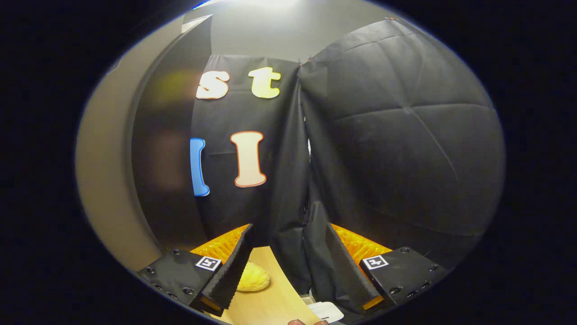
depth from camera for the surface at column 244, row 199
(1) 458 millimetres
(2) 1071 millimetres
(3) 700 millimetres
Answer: (3) 700 millimetres
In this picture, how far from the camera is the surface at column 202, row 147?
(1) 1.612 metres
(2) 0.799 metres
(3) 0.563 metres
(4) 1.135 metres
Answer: (3) 0.563 metres
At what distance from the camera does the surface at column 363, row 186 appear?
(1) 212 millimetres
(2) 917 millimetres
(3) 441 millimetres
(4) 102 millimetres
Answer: (3) 441 millimetres
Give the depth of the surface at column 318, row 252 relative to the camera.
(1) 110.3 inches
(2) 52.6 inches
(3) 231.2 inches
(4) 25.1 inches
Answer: (4) 25.1 inches
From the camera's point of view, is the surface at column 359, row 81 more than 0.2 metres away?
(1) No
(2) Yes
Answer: (2) Yes
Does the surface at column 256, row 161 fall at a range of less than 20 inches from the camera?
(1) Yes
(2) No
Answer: (2) No
